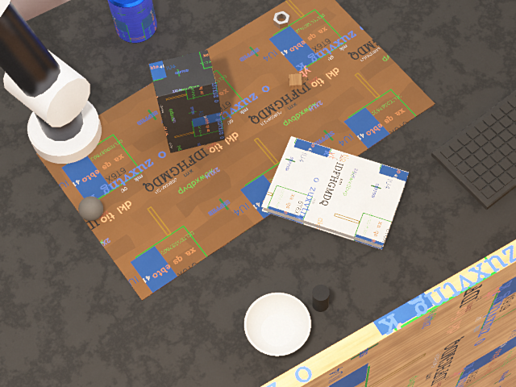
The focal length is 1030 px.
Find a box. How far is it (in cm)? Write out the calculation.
Position in the image: (188, 101)
Opposite edges: (160, 108), (218, 94)
Apparent span = √((218 - 160)² + (108 - 94)²) = 60 px
Real span ≈ 9.3 cm
Distance = focal length · real span / apparent span = 1030 · 9.3 / 60 = 159.7 cm
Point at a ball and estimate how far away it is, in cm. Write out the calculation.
Position in the image: (90, 208)
Opposite edges: (78, 208), (102, 208)
Apparent span = 102 - 78 = 24 px
Real span ≈ 3.8 cm
Distance = focal length · real span / apparent span = 1030 · 3.8 / 24 = 163.1 cm
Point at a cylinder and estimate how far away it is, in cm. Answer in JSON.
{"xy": [320, 297], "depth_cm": 153.8}
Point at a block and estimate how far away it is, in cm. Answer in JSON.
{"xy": [295, 81], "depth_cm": 175.2}
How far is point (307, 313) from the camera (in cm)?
154.4
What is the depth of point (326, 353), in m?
1.021
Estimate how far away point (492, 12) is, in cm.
182.2
